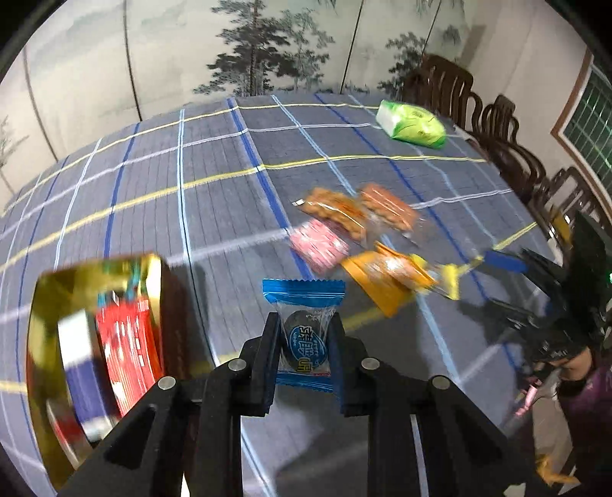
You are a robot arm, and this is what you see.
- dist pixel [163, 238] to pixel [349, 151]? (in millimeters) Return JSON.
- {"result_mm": 298}
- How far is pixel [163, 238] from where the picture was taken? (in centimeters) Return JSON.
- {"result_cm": 22.4}
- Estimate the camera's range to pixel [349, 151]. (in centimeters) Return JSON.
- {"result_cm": 34.7}
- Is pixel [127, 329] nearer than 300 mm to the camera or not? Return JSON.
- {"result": true}
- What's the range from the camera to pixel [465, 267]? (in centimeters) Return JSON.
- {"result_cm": 25.9}
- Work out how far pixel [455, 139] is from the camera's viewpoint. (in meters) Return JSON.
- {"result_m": 0.492}
